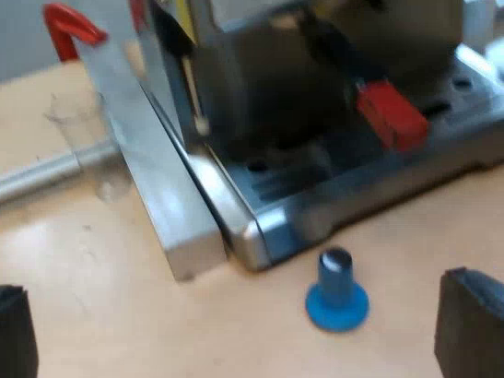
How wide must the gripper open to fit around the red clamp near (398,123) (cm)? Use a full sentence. From the image, the width of the red clamp near (398,123) is estimated at 2.6cm.
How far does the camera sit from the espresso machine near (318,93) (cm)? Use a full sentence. The estimated depth of the espresso machine near (318,93) from the camera is 56.6cm.
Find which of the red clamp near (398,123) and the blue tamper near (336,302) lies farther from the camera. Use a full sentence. From the camera's viewpoint, the farther of the red clamp near (398,123) and the blue tamper near (336,302) is the blue tamper.
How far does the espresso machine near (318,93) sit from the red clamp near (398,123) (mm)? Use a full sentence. Measured point to point, the red clamp near (398,123) and the espresso machine near (318,93) are 253mm apart.
